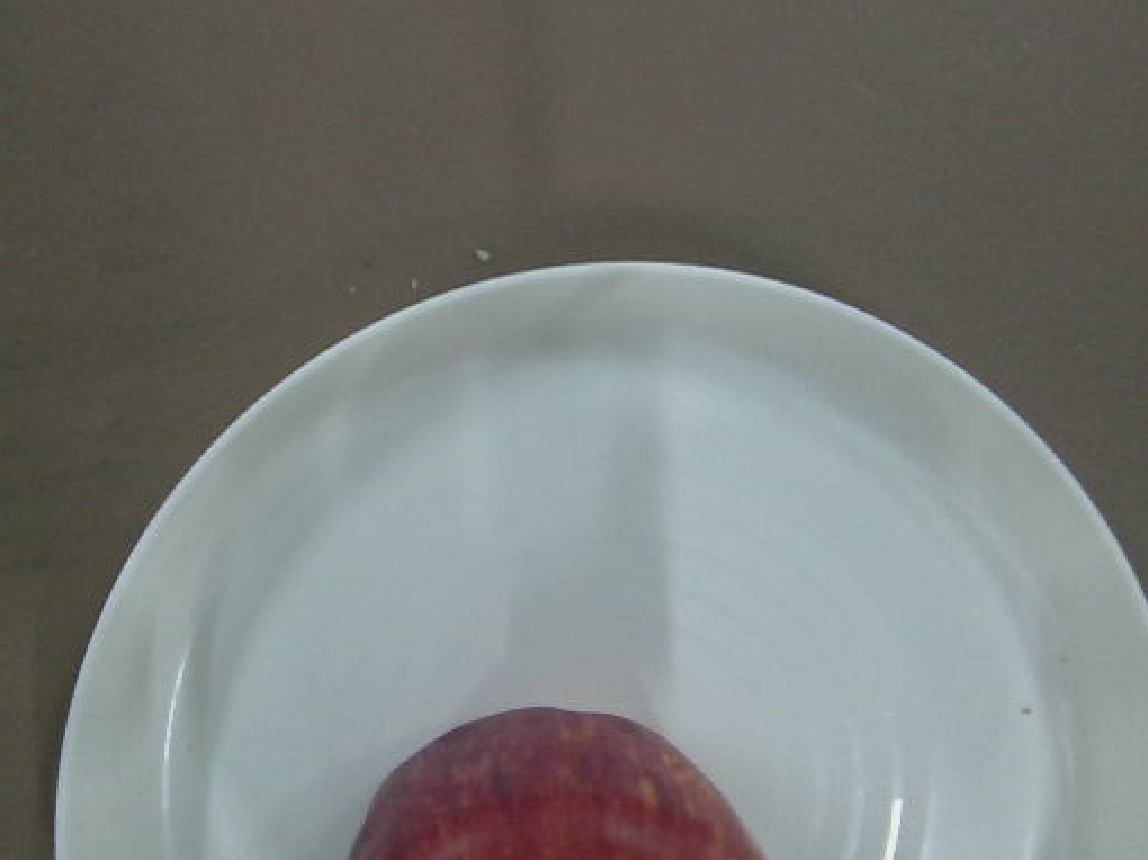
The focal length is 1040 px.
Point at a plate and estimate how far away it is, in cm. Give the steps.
Position in the image: (665, 476)
Opposite edges: (122, 570), (1131, 570)
Apparent span = 1131 − 122 = 1009 px
True span ≈ 16.7 cm
Distance from the camera = focal length × true span ÷ apparent span = 1040 × 16.7 ÷ 1009 = 17.2 cm
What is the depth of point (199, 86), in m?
0.189
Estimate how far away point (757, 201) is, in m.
0.191
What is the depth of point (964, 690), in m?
0.184
